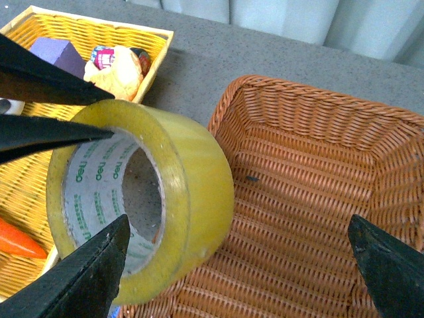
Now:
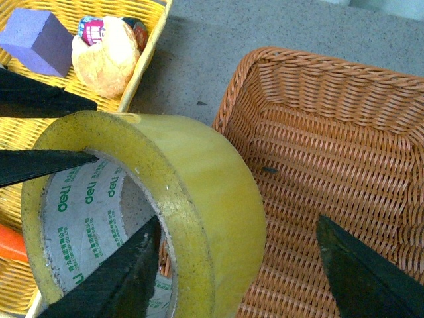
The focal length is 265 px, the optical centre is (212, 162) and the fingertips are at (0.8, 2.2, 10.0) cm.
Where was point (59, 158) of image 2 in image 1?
[89, 127]
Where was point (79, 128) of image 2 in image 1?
[101, 112]
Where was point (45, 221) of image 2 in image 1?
[65, 187]
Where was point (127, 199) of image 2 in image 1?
[128, 183]
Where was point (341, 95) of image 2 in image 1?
[313, 116]
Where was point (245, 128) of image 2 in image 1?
[231, 142]
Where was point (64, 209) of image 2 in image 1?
[80, 180]
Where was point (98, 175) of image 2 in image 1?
[107, 157]
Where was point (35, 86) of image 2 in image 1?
[76, 79]
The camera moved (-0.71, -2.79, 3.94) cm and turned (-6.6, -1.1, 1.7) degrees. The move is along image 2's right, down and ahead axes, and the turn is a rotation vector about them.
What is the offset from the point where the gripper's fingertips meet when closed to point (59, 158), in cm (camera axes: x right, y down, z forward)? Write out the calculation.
Same point in image 1: (89, 127)
Lens distortion: small
Without the rotation = (89, 127) rotated by (6.6, 1.1, -1.7) degrees = (91, 99)
Shift in y = 99 - 158 = -59 px
Pixels from centre = 99 - 162 = -63 px
Depth = (focal length * move down - pixels from centre * move ahead) / shift = (265 * (-2.79) - (-63) * 3.94) / (-59) = (-739.35 - (-248.22)) / (-59) = -491.13 / (-59) = 8.3 cm
Right of the camera = (x - centre x) * depth / focal length = (59 - 212) * 8.3 / 265 = -4.8 cm
Down from the camera = (y - centre y) * depth / focal length = (158 - 162) * 8.3 / 265 = -0.1 cm
Offset = (right, down, depth) - fingertips = (-4.8, -0.1, 8.3) - (0.8, 2.2, 10.0) = (-5.6, -2.3, -1.7) cm
If I closed now, would that point be between the fingertips? no
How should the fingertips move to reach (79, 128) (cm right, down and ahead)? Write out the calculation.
Same point in image 1: (101, 112)
Lens distortion: small
Without the rotation = (101, 112) rotated by (6.6, 1.1, -1.7) degrees = (102, 83)
Shift in y = 83 - 128 = -45 px
Pixels from centre = 83 - 162 = -79 px
Depth = (focal length * move down - pixels from centre * move ahead) / shift = (265 * (-2.79) - (-79) * 3.94) / (-45) = (-739.35 - (-311.26)) / (-45) = -428.09 / (-45) = 9.5 cm
Right of the camera = (x - centre x) * depth / focal length = (79 - 212) * 9.5 / 265 = -4.8 cm
Down from the camera = (y - centre y) * depth / focal length = (128 - 162) * 9.5 / 265 = -1.2 cm
Offset = (right, down, depth) - fingertips = (-4.8, -1.2, 9.5) - (0.8, 2.2, 10.0) = (-5.6, -3.4, -0.5) cm
If I closed now, would that point be between the fingertips? no
